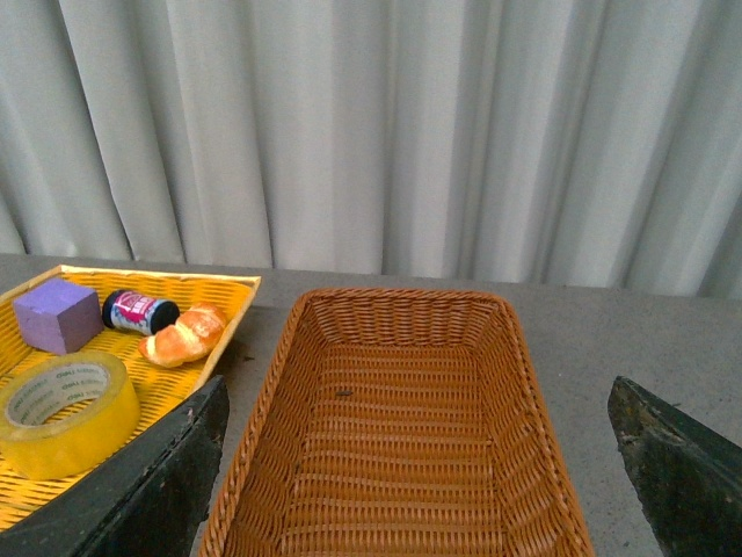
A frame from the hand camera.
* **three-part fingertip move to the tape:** left by 260 millimeters / down by 232 millimeters / forward by 180 millimeters
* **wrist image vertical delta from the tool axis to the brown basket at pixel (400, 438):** down by 262 millimeters
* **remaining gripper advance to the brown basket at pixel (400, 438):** 218 millimeters
